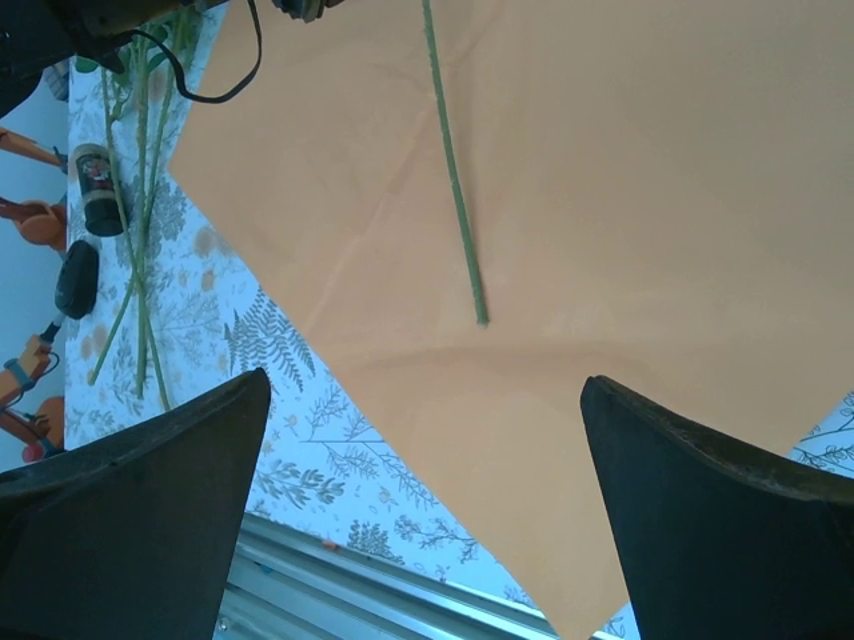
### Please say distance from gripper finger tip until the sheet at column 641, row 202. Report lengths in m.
0.188 meters

